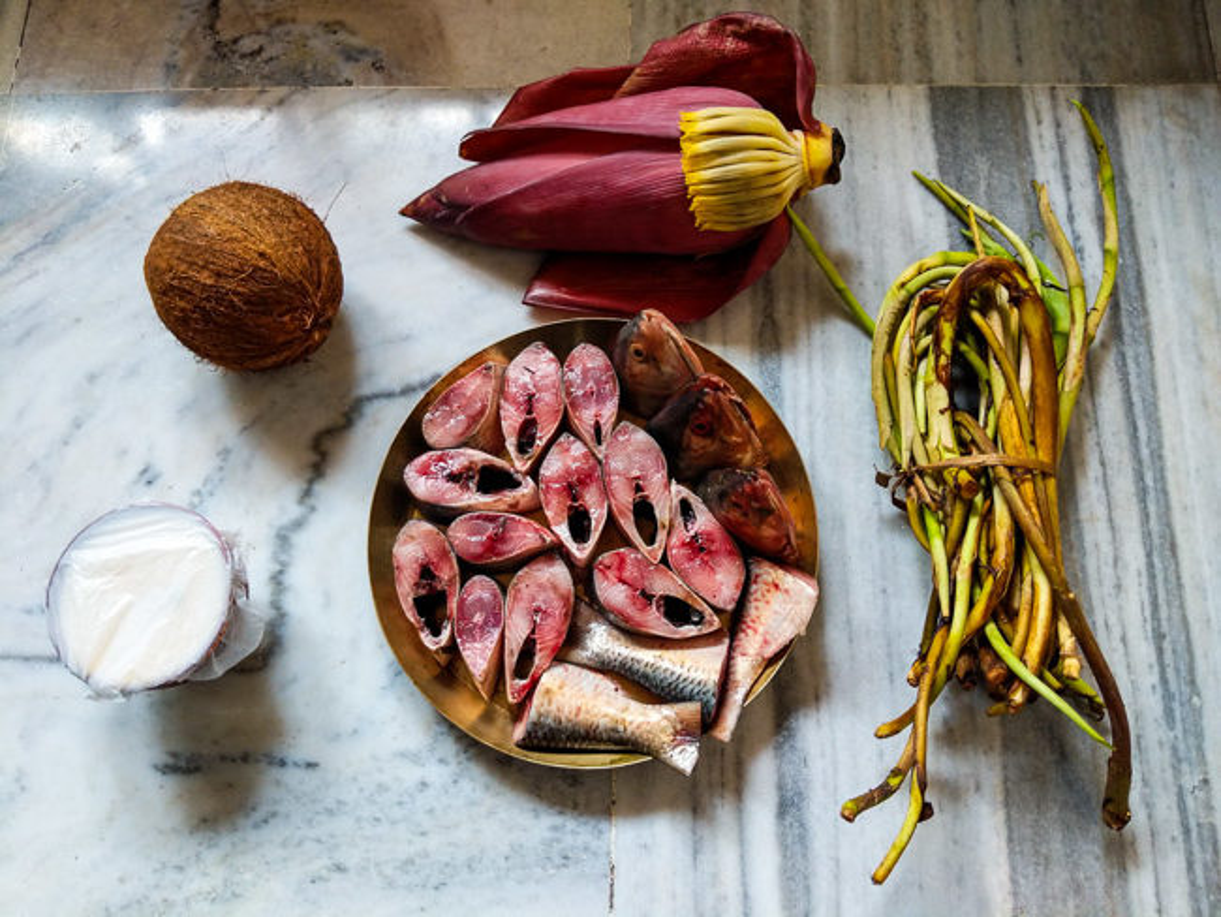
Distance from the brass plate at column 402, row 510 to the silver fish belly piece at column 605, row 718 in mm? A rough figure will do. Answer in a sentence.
Measured in 3D, the distance from the silver fish belly piece at column 605, row 718 to the brass plate at column 402, row 510 is 175 mm.
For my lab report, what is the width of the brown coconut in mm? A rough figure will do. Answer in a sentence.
The physical width of the brown coconut comes out to 111 mm.
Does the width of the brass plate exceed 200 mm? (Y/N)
Y
